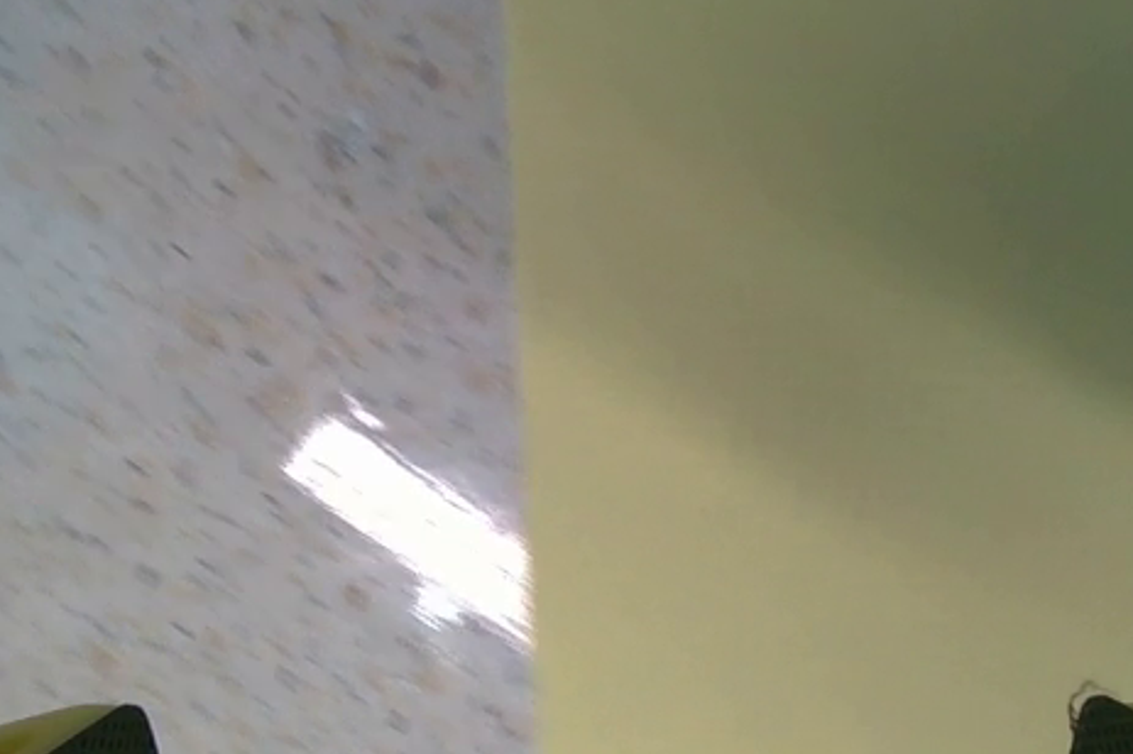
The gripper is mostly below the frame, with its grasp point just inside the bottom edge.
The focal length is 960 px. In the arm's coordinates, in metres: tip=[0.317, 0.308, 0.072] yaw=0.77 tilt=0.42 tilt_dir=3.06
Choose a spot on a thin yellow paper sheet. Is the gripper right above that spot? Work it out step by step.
Thin yellow paper sheet: pixel (948, 216)
Spot straight below the gripper: (724, 558)
Offset right in the image ≈ 0.032 m
Offset up in the image ≈ 0.053 m
Image right, in the arm's axes = (cos(yaw), sin(yaw)) = (cos(0.77), sin(0.77)) = (0.718, 0.696)
Image up, in the arm's axes = (-sin(yaw), cos(yaw)) = (-0.696, 0.718)
Move = offset right * image right + offset up * image up = 0.032 * (0.718, 0.696) + 0.053 * (-0.696, 0.718) = (-0.014, 0.060) m
Goal = tip + move = (0.317, 0.308) + (-0.014, 0.060) = (0.303, 0.368) m
Length of the move = sqrt((-0.014)^2 + 0.060^2) = 0.062 m
Lined up (within 0.02 m)? 0.062 >= 0.02, so no
